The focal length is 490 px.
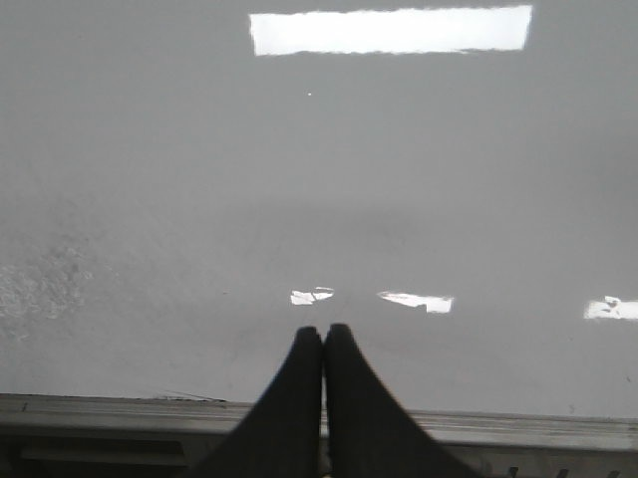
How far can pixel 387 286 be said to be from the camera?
31.3 cm

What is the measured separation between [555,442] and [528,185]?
6.16 inches

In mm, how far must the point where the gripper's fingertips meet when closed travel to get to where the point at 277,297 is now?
203

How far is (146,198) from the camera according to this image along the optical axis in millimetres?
329

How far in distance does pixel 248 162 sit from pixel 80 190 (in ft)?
0.383

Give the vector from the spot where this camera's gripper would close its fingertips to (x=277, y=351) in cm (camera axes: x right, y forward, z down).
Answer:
(-3.0, 19.9, 4.7)

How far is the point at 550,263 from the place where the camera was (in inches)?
12.00

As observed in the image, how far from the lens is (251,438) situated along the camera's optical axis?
0.070 metres

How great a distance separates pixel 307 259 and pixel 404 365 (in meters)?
0.091

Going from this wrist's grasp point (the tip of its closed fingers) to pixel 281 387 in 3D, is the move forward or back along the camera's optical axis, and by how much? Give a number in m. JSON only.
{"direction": "back", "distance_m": 0.033}

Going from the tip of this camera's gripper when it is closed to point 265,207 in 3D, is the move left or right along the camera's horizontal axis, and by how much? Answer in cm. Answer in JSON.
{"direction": "left", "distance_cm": 3.9}

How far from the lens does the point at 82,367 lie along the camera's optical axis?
0.325 metres

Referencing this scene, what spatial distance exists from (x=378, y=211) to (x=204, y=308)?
130 mm

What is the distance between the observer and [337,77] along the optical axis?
32.2cm

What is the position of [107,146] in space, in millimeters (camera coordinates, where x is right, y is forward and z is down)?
(-146, 333, -55)

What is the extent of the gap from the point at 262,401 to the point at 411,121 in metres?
0.265

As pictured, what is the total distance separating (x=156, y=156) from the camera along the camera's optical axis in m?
0.330

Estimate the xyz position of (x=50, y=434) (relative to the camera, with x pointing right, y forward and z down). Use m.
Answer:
(-0.189, 0.341, 0.143)

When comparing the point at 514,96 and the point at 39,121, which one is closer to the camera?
the point at 514,96

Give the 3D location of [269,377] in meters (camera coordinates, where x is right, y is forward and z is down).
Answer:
(-0.034, 0.315, 0.096)

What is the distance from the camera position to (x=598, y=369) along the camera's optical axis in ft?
0.982

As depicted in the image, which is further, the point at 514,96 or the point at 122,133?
the point at 122,133

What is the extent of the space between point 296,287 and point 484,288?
0.392 feet

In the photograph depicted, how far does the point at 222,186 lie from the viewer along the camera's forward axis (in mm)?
325
